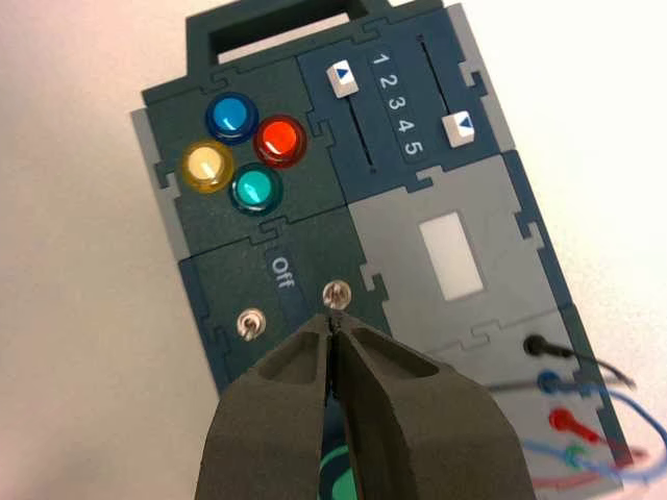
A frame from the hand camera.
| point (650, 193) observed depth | 371 mm |
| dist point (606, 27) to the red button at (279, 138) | 303 mm |
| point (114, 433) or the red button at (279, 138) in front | the red button at (279, 138) |
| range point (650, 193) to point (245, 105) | 326 mm |
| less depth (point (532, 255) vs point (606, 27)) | point (532, 255) |
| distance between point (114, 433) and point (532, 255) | 332 mm |
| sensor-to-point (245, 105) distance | 264 mm |
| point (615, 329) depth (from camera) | 361 mm |
